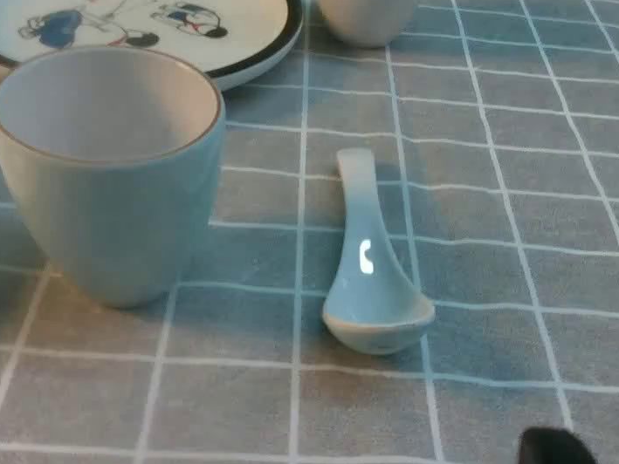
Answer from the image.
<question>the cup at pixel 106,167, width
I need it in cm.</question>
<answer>6.7</answer>
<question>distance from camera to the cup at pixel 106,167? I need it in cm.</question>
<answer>23.7</answer>
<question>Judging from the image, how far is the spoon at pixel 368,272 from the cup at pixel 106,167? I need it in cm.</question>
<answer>11.7</answer>
